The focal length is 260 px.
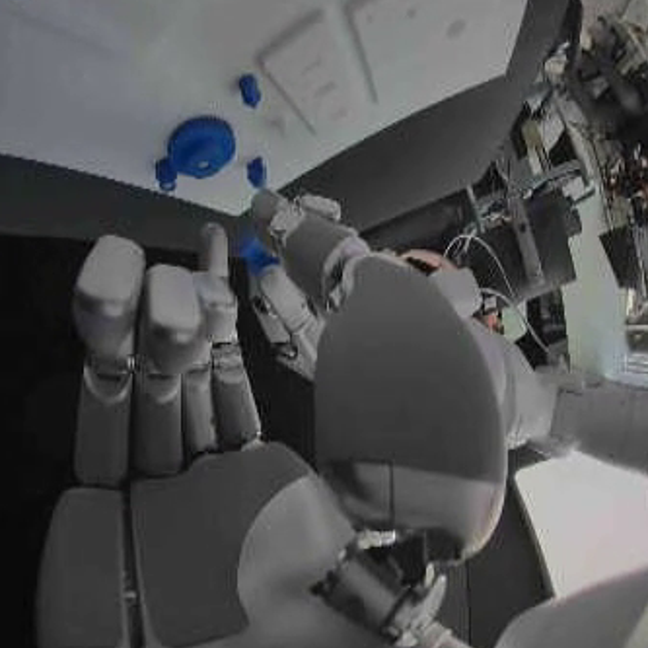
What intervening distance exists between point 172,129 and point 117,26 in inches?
3.70

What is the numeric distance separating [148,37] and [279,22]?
0.08 m

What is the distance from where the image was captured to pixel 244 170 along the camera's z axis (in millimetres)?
260

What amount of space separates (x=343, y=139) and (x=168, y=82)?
19.7cm

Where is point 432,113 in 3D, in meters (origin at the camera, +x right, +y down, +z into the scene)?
(0.142, -0.196, 0.269)

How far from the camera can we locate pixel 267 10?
4.16 inches

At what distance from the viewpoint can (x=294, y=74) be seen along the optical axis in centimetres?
15.5

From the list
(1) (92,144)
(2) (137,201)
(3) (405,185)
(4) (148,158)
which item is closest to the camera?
(1) (92,144)

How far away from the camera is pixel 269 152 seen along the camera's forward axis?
0.809 ft

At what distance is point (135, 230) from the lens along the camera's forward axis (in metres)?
0.28

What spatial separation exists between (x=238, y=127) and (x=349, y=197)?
0.952 feet

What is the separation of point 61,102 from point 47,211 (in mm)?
140

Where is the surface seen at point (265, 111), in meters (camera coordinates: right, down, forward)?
(-0.044, -0.145, 0.190)

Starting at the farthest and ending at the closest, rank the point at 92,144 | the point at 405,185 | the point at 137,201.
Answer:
the point at 405,185
the point at 137,201
the point at 92,144

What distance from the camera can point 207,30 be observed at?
10.1 centimetres

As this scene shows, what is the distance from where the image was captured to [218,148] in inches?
7.37

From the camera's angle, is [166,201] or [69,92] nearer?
[69,92]

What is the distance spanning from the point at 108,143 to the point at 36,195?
0.325 ft

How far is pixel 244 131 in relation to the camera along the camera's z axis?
20.2cm

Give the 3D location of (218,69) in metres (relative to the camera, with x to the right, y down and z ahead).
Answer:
(-0.064, -0.138, 0.131)

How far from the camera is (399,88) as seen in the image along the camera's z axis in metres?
0.21

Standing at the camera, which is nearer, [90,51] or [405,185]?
[90,51]

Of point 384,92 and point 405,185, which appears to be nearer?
point 384,92
